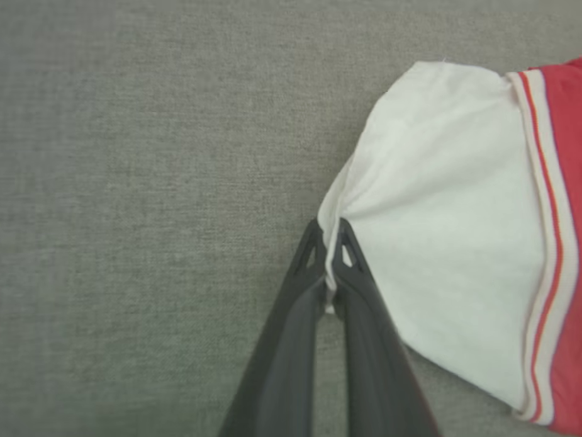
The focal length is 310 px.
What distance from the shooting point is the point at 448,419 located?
0.394ft

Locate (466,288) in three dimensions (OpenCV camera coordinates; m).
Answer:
(0.077, 0.031, 0.129)

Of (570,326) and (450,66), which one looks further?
(450,66)

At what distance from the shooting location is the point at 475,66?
166 mm

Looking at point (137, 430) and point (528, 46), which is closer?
point (137, 430)

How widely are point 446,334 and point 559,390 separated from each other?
60 millimetres

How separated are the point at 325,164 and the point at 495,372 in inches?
4.59

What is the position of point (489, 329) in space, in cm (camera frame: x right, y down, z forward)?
(8.7, 4.9, 12.8)

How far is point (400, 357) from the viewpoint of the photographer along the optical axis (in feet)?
0.197

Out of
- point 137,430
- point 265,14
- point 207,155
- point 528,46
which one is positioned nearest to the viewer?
point 137,430

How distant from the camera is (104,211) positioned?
0.404ft

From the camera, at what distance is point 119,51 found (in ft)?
0.468

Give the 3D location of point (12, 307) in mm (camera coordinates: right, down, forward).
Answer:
(-98, 31, 112)

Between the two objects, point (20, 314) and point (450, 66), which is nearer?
point (20, 314)

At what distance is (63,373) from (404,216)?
138mm

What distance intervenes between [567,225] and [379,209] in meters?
0.097

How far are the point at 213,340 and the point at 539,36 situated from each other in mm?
268

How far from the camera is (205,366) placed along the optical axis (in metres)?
0.115

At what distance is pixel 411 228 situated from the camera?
0.127 metres

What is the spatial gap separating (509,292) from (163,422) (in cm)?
14.8

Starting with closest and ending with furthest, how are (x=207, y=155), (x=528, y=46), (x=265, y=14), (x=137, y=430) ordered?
(x=137, y=430), (x=207, y=155), (x=265, y=14), (x=528, y=46)

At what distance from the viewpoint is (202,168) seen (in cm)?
13.1

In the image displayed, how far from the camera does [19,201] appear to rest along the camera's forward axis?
0.121m
